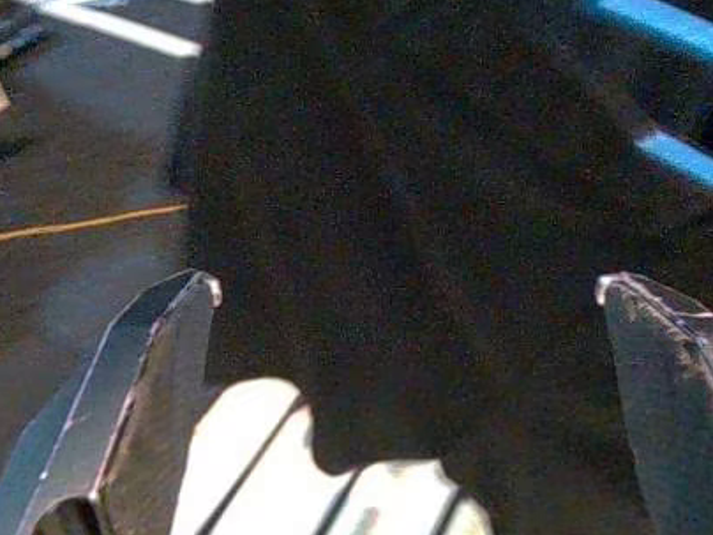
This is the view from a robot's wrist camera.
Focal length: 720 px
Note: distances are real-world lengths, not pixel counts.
**Question:** Judging from the image, how far is the spot at pixel x=147, y=493 from the spot at pixel x=685, y=451? A rough figure will do.
**Answer:** 60 mm or so.

**Question:** Of the spot at pixel x=71, y=512 and the spot at pixel x=186, y=301, is the latter farther from the camera? Yes or no?
**Answer:** Yes.

**Question:** From this vantage point, how far off is the spot at pixel x=147, y=493? A rough figure will do.
**Answer:** Roughly 80 mm from the viewpoint.

